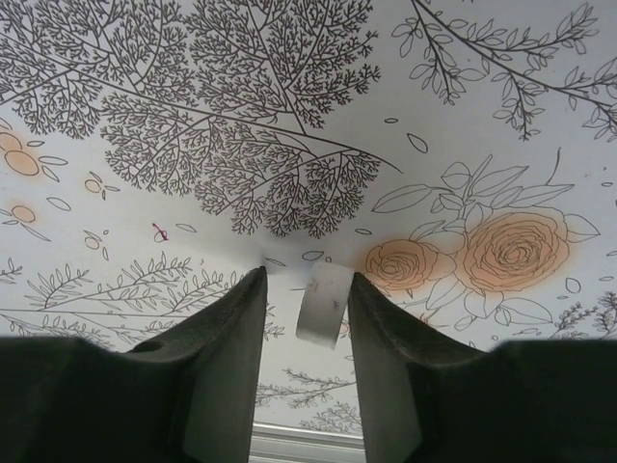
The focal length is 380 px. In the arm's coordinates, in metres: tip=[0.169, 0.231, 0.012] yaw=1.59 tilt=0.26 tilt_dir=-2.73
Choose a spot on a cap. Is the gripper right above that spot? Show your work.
Cap: pixel (323, 305)
Where the gripper would land: (305, 278)
Error right in the picture ≈ 0.009 m
Error up in the picture ≈ 0.006 m (measured parallel to the ground, though from here the point appears below the landing spot)
Picture right, in the arm's axes = (cos(yaw), sin(yaw)) = (cos(1.59), sin(1.59)) = (-0.019, 1.000)
Picture up, in the arm's axes = (-sin(yaw), cos(yaw)) = (-1.000, -0.019)
Move = error right × picture right + error up × picture up = 0.009 × (-0.019, 1.000) + 0.006 × (-1.000, -0.019) = (-0.006, 0.009) m
Goal = tip + move = (0.169, 0.231) + (-0.006, 0.009) = (0.163, 0.240) m
Length of the move = √((-0.006)² + 0.009²) = 0.011 m
Lined up (within 0.02 m)? 0.011 < 0.02, so yes
